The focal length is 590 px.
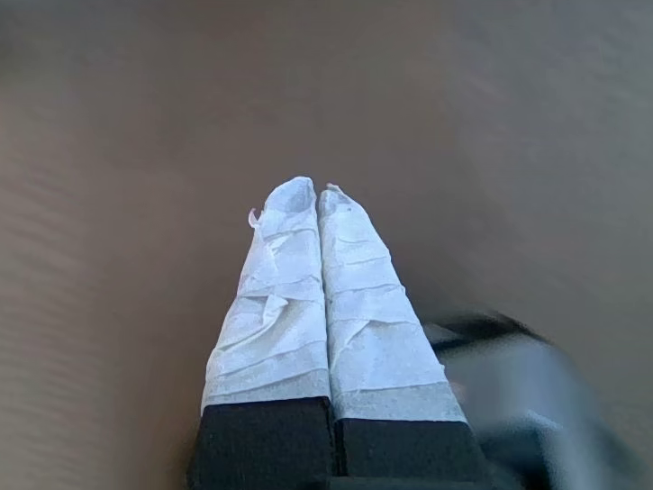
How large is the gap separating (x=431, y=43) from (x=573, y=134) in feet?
0.944

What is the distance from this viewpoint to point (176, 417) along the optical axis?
737mm

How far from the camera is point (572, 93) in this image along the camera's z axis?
93.3 centimetres

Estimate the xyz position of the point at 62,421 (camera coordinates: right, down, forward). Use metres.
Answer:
(-0.319, 0.215, 0.676)

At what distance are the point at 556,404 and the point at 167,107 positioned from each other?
54.0 cm

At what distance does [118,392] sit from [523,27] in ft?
2.478

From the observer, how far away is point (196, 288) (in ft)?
2.375

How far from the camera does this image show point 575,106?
3.081 ft

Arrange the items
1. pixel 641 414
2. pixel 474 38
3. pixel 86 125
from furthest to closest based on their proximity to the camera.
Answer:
pixel 641 414 → pixel 474 38 → pixel 86 125

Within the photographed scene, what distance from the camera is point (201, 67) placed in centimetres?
68.3

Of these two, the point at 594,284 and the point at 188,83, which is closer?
the point at 188,83

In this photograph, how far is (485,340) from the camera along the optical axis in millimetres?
635

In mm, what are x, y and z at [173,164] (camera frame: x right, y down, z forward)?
(-186, -97, 687)

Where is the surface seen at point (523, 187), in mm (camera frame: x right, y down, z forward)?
(293, -87, 921)

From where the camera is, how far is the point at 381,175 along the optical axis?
2.667ft

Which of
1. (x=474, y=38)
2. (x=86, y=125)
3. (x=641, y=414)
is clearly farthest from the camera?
(x=641, y=414)

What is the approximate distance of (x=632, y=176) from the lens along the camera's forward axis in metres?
1.014

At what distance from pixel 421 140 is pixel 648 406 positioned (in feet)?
2.225

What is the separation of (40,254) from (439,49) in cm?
58.7

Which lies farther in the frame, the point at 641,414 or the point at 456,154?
the point at 641,414

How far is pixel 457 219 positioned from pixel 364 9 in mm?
324

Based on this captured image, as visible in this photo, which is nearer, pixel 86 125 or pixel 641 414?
pixel 86 125

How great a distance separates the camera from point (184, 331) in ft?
2.379
